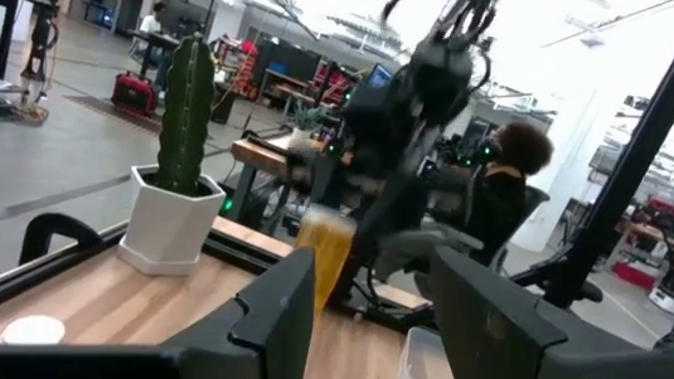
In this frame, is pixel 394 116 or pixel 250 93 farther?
pixel 250 93

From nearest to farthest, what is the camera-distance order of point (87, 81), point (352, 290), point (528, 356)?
point (528, 356), point (352, 290), point (87, 81)

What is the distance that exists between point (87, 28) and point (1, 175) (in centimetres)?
362.6

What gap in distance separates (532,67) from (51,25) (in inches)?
196.04

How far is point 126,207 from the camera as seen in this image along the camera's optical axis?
2.825 meters

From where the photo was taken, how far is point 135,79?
496.9 centimetres

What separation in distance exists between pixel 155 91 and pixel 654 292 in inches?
262.95

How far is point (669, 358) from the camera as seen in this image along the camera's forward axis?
0.128ft

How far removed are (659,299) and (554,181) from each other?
6.513 ft

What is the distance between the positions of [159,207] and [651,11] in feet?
16.986

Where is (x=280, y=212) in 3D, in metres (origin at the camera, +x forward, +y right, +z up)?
(2.956, -0.410, -0.165)

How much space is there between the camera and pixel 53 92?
4.875 metres

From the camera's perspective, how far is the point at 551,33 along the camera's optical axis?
4474 millimetres

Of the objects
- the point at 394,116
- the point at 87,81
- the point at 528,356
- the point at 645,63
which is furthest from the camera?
the point at 87,81

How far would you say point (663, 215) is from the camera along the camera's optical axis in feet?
14.813

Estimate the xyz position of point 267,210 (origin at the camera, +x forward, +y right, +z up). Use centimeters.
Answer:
(282.5, -47.8, -14.9)

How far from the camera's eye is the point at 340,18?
15.935 feet

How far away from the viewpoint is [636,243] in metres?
5.028

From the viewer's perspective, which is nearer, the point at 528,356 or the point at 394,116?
the point at 528,356

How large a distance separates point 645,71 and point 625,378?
533.8cm

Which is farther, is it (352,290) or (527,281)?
(352,290)

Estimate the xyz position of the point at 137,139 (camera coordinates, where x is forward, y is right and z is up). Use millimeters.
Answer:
(4367, -2124, 535)

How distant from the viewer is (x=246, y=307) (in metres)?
0.069
